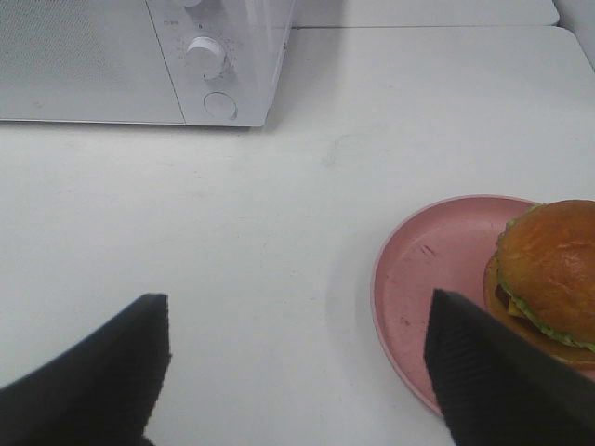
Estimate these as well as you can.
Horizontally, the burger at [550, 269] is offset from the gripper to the right.
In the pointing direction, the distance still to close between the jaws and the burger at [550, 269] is 158mm.
